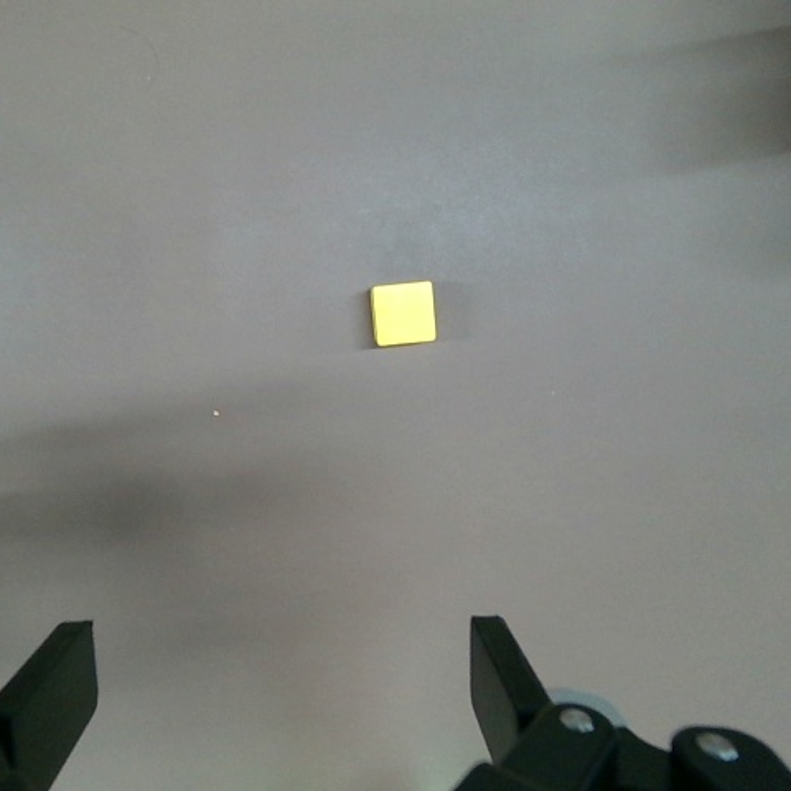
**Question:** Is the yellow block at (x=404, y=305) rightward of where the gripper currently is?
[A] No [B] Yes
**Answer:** B

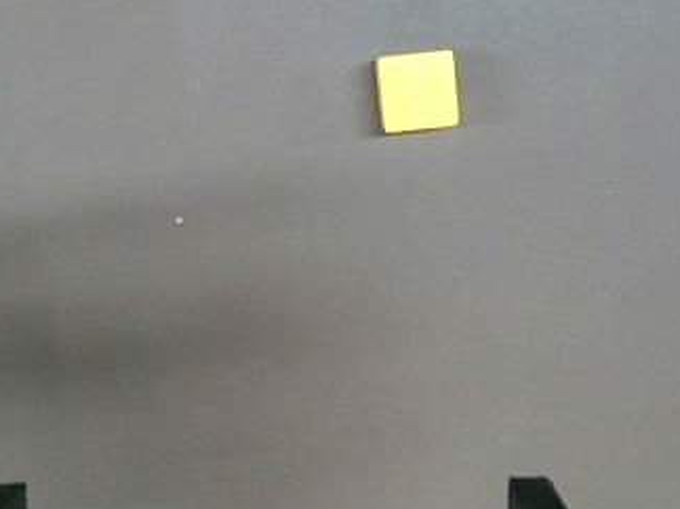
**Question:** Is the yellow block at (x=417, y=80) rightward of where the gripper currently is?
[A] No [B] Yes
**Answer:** B

